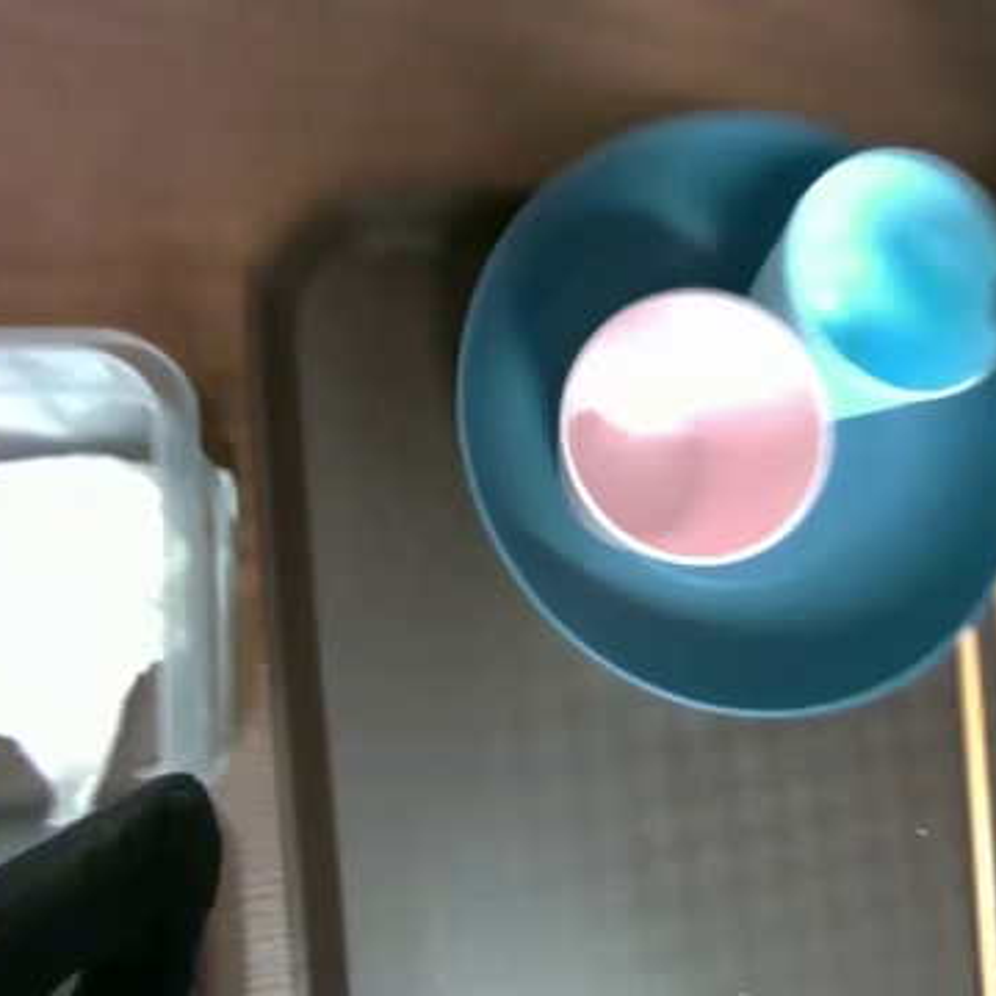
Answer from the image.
Q: How far ahead of your fingertips is the brown tray at (568, 839), counting only the way the gripper faces? Use a full sentence.
A: Along the gripper's pointing direction, the brown tray at (568, 839) lies ahead of the fingertips by 0.156m.
Q: To aim at the brown tray at (568, 839), where should the TCP go, across and up or down? Use a full sentence.
A: To aim the arm at the brown tray at (568, 839), jog it 0.022m left and 0.169m down.
